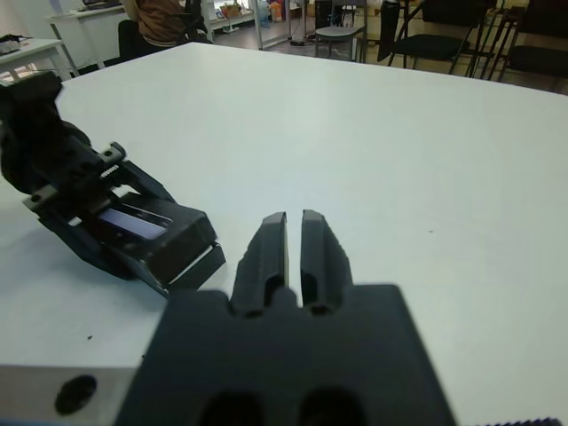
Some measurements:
How far does the camera sit from pixel [144, 123]? (Unit: centimeters) Just the number.

39.4

How far does pixel [529, 393] lie from the point of view of this shot? (Unit: centimeters) Just the number.

12.9

Give me the range from the camera to pixel [231, 183]. (Unit: centimeters) Just the number.

27.2

Is the gap between the camera and pixel [84, 235] smaller than 9 cm?

No

